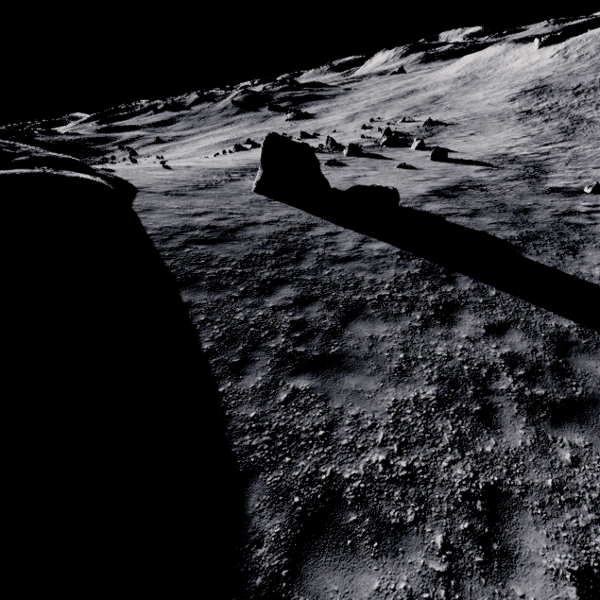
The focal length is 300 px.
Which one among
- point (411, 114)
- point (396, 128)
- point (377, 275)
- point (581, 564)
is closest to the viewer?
point (581, 564)

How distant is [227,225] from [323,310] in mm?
5678

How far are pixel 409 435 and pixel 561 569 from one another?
1.95 metres

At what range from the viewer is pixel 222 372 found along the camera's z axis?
541 centimetres

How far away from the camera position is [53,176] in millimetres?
10173

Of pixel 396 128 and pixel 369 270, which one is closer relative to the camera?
pixel 369 270

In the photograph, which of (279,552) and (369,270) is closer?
(279,552)

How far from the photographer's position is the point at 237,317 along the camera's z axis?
663 cm

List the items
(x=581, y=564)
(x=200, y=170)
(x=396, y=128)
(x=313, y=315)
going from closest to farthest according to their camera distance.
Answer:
(x=581, y=564)
(x=313, y=315)
(x=200, y=170)
(x=396, y=128)

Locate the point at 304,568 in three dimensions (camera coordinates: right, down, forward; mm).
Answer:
(50, 2942, 3306)

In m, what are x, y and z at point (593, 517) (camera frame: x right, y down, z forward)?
(3.56, 2.64, 3.66)

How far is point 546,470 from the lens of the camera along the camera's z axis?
410 cm

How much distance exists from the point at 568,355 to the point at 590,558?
11.7 feet

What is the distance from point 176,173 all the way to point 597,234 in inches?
802

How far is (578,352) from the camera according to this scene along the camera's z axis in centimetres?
582

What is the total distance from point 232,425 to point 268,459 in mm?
770

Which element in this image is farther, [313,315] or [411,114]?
[411,114]

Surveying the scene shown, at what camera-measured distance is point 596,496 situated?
12.6ft

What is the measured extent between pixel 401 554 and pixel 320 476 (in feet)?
3.90

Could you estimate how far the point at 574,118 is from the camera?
35.6 metres

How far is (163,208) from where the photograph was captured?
12.0 m

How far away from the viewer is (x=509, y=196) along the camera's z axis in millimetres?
14587

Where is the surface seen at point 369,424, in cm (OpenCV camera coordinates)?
(107, 193, 465)
